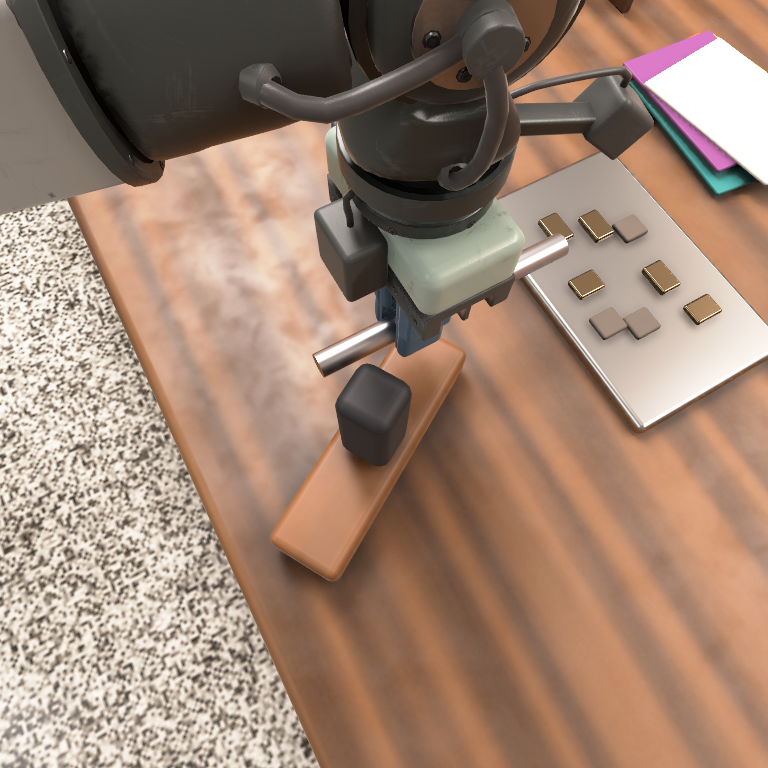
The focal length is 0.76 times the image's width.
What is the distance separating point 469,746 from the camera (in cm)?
35.0

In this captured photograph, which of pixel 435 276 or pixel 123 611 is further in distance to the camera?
pixel 123 611

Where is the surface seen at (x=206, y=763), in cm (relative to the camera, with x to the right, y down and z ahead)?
(-30.8, 65.9, 102.8)

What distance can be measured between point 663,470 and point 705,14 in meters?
0.480

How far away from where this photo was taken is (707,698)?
1.184 feet

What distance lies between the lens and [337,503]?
1.223ft

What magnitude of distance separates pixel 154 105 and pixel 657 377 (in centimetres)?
38.4

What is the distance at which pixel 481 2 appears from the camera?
143mm

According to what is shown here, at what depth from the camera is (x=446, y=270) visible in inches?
9.27

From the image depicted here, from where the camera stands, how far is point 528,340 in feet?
1.480

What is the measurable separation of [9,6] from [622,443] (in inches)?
15.96

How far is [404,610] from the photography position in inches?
14.87

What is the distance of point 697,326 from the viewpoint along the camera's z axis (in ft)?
1.457

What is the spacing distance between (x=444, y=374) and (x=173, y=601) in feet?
3.094

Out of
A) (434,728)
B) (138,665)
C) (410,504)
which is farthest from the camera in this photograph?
(138,665)

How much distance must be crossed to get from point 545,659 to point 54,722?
1.055 metres

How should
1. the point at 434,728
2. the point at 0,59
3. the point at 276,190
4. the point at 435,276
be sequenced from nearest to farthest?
the point at 0,59 < the point at 435,276 < the point at 434,728 < the point at 276,190

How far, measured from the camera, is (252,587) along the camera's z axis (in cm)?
38.2

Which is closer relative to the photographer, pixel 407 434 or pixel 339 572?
pixel 339 572

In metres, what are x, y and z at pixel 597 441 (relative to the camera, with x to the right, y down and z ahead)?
(0.152, 0.041, 0.422)

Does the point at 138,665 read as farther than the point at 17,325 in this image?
No

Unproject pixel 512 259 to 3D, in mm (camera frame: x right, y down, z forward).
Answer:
(54, -52, 249)

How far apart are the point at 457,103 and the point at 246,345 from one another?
0.301 metres
